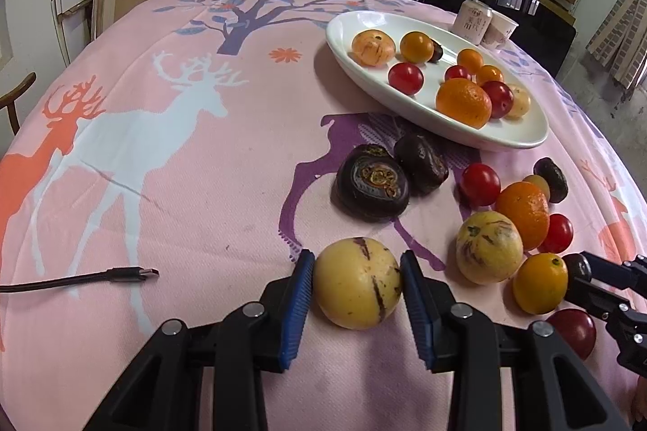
**Question:** Give me the width of the yellow striped fruit, please.
a) 36 millimeters
b) 22 millimeters
**Answer:** a

**Question:** Which has the larger depth value, the pink deer-print table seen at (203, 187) or the can?
a) the can
b) the pink deer-print table
**Answer:** a

**Question:** Determine whether the paper cup or the yellow striped fruit is closer to the camera.
a) the yellow striped fruit
b) the paper cup
**Answer:** a

**Question:** I'm wondering how far the can seen at (472, 19) is from the paper cup seen at (500, 29).
a) 31 millimeters
b) 20 millimeters
c) 75 millimeters
d) 48 millimeters
**Answer:** c

